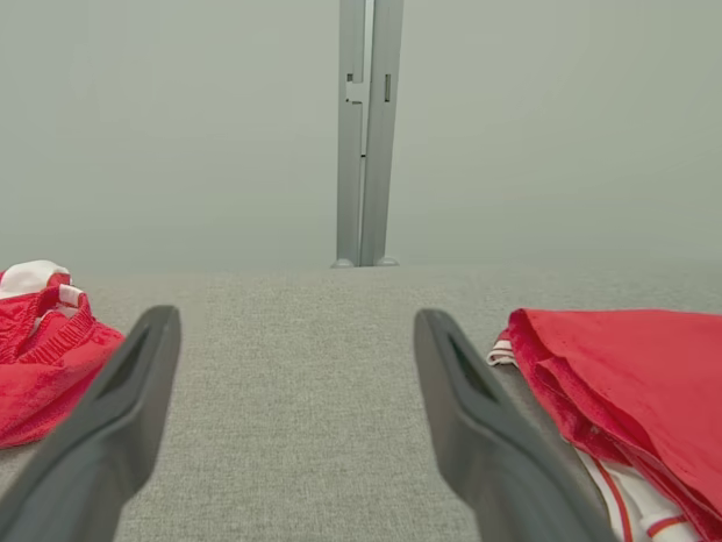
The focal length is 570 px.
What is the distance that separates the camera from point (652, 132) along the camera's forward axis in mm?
859

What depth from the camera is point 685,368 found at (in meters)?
0.311

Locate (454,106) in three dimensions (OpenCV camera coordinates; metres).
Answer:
(0.122, -0.221, 0.796)

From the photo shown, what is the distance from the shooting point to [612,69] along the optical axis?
0.812 m

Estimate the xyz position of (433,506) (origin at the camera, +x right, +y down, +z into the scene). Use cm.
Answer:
(3.3, 11.0, 26.5)

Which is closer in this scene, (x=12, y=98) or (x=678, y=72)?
(x=12, y=98)

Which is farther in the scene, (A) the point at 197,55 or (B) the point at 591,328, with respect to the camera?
(A) the point at 197,55

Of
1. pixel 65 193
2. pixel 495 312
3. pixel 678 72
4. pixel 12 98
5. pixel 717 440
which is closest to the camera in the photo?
pixel 717 440

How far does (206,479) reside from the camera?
26.9cm

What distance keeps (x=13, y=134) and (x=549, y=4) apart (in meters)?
0.716

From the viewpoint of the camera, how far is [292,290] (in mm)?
469

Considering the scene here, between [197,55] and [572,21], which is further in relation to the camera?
[572,21]

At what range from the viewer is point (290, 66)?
2.420 feet

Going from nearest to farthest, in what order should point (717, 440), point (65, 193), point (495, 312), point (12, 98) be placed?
point (717, 440) < point (495, 312) < point (12, 98) < point (65, 193)

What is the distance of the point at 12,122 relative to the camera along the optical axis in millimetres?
696

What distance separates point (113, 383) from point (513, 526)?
59 mm

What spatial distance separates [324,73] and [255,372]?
51.4cm

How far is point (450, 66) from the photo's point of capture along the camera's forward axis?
0.774 m

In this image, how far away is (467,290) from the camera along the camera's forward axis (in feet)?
1.568

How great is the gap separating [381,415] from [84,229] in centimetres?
62.5

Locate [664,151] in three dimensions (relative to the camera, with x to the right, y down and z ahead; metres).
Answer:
(0.429, -0.170, 0.876)

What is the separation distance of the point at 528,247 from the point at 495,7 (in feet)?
1.127

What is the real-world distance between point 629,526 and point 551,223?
0.684 m
